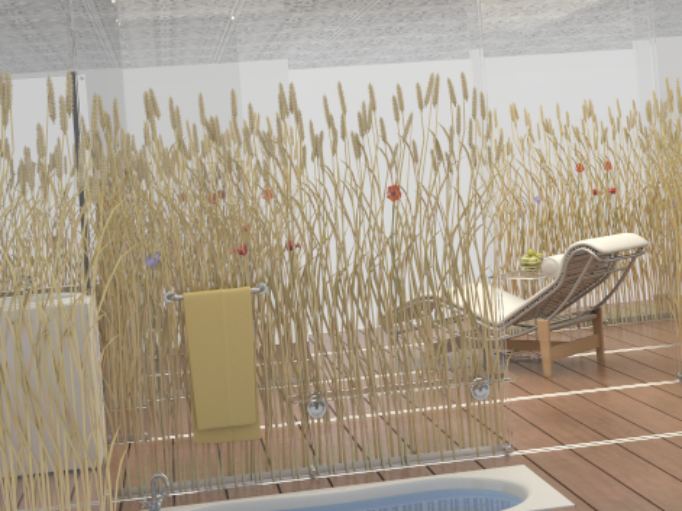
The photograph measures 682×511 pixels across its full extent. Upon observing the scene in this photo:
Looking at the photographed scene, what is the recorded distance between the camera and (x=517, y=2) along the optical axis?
9480 millimetres

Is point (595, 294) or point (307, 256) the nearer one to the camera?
point (307, 256)

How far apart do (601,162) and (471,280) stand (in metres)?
4.25

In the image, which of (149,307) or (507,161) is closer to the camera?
(149,307)

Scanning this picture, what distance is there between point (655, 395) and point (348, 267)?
2169 millimetres

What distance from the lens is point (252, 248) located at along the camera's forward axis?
219 inches

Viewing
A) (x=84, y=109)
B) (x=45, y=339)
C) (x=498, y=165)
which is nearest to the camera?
(x=45, y=339)

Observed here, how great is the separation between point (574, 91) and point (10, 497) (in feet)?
20.8

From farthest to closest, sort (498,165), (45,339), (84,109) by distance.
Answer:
1. (498,165)
2. (84,109)
3. (45,339)

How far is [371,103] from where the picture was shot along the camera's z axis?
18.4ft

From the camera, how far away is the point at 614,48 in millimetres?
9597

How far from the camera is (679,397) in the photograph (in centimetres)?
678

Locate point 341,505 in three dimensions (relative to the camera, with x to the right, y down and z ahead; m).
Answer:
(0.00, 1.02, 5.34)

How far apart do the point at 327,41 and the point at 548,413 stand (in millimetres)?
2340

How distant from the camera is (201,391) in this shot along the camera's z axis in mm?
5487

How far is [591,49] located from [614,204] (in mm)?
1189

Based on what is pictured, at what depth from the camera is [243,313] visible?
5.49m

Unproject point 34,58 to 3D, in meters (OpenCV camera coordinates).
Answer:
(-1.00, -0.64, 4.19)

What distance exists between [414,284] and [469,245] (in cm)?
30

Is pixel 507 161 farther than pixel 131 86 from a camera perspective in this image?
Yes

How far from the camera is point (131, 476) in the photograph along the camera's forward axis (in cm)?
555

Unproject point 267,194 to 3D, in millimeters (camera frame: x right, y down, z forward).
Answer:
(-318, -264, 5563)

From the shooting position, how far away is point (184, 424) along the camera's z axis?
5.57m
